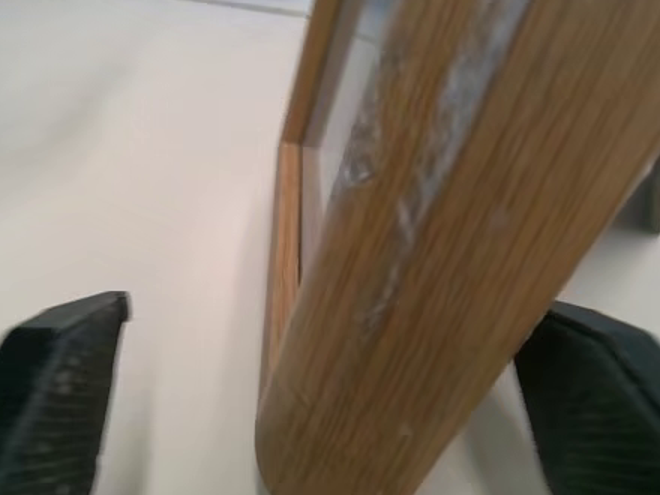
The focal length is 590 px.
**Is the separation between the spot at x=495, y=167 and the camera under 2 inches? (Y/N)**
N.

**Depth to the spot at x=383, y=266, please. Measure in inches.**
I'd estimate 2.7 inches.

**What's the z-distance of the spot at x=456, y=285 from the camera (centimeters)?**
Somewhere near 6.9 centimeters.

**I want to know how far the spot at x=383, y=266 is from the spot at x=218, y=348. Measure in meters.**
Around 0.074 meters.

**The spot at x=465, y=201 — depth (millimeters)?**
I'd estimate 65 millimeters.

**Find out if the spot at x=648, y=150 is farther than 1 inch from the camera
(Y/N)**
Y.

